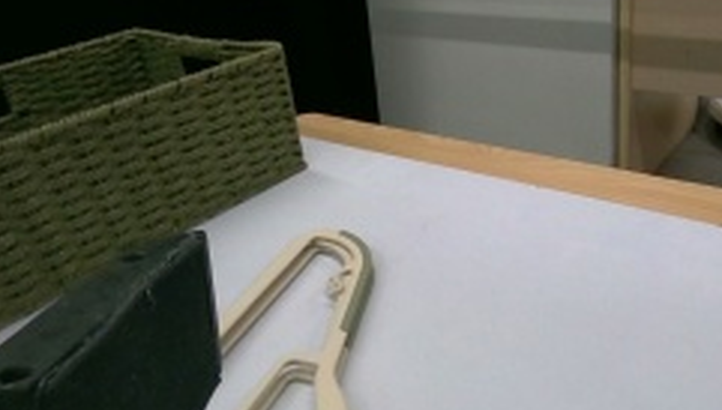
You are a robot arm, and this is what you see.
So how far away from us is the point at (687,405) in this picture? Answer: around 0.30m
What's the z-distance of the point at (151,43) from the camera? Answer: around 0.74m
Is the point at (220,106) in front of the point at (298,4), as seen from the camera? Reply YES or NO. Answer: YES
Can you see whether the point at (615,82) or the point at (414,4) is farther from the camera? Answer: the point at (414,4)
Using depth, how far is the point at (414,4) from the point at (687,405)? Answer: around 1.60m
How much distance separates the camera from the point at (651,106)? Answer: around 1.61m
